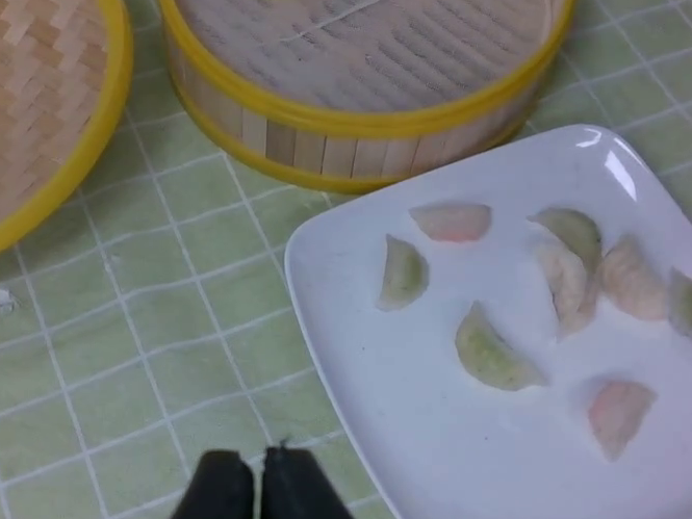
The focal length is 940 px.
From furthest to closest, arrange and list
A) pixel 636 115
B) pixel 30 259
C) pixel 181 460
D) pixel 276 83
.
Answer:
pixel 636 115
pixel 276 83
pixel 30 259
pixel 181 460

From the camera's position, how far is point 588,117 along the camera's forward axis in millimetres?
636

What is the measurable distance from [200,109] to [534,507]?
0.305 metres

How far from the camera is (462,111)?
0.549 meters

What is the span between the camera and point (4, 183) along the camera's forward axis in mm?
524

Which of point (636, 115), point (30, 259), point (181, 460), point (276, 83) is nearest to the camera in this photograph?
point (181, 460)

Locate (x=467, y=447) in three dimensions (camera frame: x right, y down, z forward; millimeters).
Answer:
(65, 101, 511)

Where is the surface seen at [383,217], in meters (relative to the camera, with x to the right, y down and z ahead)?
(0.022, -0.025, 0.571)

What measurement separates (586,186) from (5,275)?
1.168ft

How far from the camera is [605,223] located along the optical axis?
589mm

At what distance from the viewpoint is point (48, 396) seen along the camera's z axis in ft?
1.665

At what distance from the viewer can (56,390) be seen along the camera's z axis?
1.672ft

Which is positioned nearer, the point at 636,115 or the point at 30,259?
the point at 30,259

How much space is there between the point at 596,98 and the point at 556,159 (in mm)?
73

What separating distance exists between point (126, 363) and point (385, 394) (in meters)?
0.146

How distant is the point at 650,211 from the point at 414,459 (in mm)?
213

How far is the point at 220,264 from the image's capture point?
1.835 feet

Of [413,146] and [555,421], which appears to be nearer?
[555,421]

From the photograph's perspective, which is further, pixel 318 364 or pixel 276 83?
pixel 276 83

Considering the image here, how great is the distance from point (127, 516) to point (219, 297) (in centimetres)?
13.7

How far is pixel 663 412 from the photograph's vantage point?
53.2cm

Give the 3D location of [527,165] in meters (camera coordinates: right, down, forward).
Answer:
(0.110, -0.057, 0.596)

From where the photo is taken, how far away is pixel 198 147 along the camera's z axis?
599 millimetres
